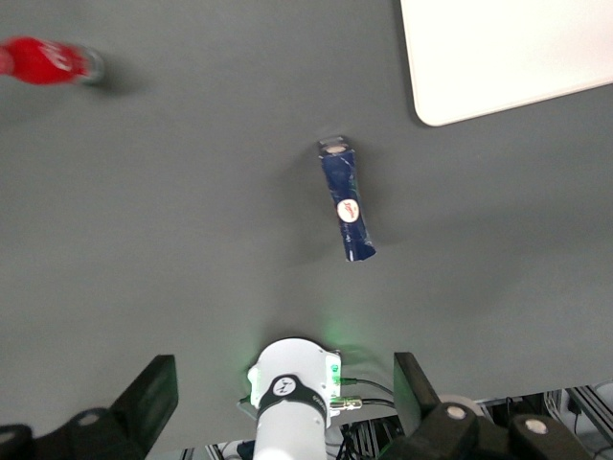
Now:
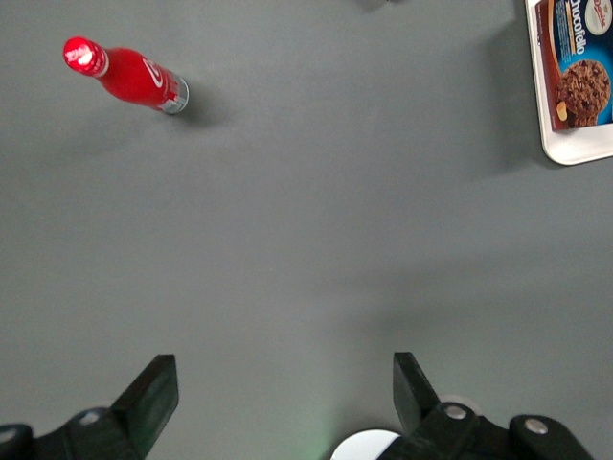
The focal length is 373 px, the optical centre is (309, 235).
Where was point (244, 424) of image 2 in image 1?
hidden
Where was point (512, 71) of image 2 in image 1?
out of view
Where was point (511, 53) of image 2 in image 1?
out of view
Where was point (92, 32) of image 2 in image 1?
out of view
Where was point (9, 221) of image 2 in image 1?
out of view
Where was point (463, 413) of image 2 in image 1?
on the gripper
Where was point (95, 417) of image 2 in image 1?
on the gripper
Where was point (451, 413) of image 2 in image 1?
on the gripper
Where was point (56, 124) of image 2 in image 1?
out of view
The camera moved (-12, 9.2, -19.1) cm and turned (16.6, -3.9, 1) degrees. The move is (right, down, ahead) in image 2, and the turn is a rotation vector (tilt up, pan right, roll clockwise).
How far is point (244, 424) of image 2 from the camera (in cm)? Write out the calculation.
Match in image 1: hidden, so can't triangulate
Estimated depth ≈ 64.9 cm
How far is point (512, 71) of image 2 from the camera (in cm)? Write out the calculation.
Match in image 1: out of view, so can't triangulate
Estimated depth ≈ 50.1 cm
